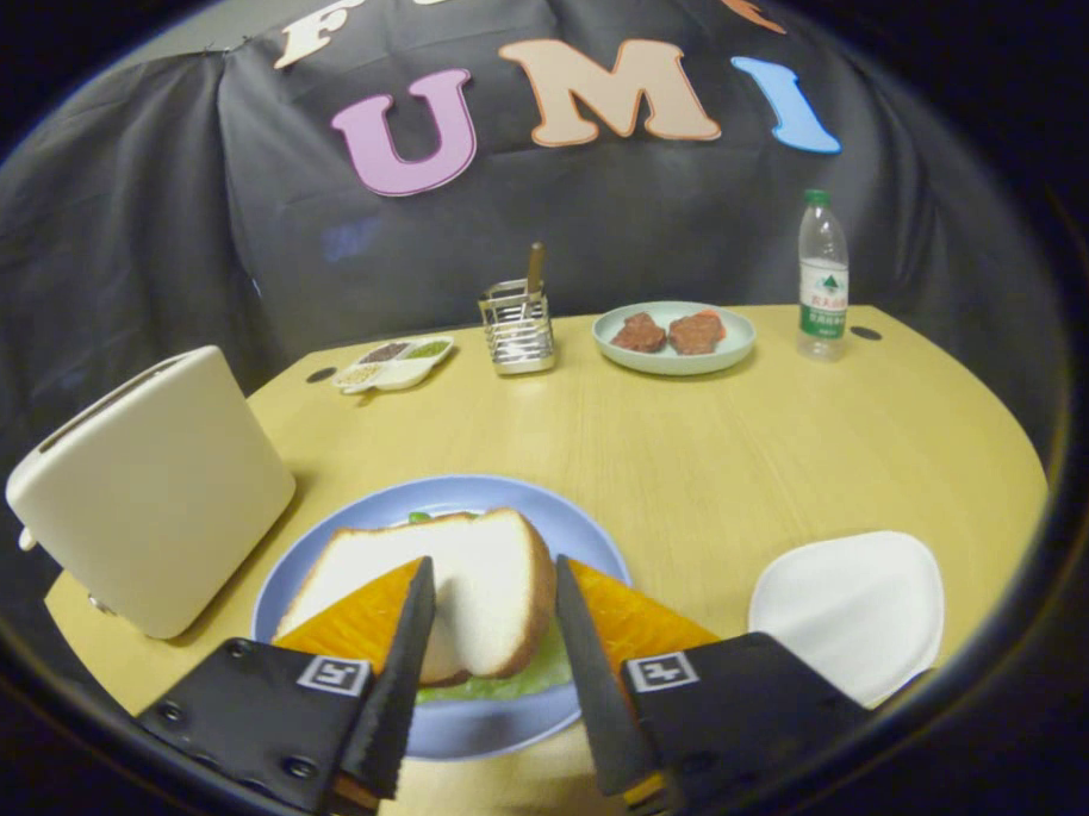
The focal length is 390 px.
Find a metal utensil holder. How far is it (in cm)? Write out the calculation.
Pixel: (517, 324)
Edges: (485, 334), (549, 320)
Size in pixels = √((549 − 485)² + (334 − 320)²) = 66 px
Physical size ≈ 8.1 cm
Depth = focal length × physical size / size in pixels = 390 × 8.1 / 66 = 47.9 cm
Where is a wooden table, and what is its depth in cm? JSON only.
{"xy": [742, 446], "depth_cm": 27.0}
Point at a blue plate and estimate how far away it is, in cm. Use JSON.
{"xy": [492, 493], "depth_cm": 24.2}
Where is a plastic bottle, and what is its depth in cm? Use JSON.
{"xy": [822, 276], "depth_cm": 30.0}
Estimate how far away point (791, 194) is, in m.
0.478
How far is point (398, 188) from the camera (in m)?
0.651
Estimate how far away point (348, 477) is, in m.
0.341
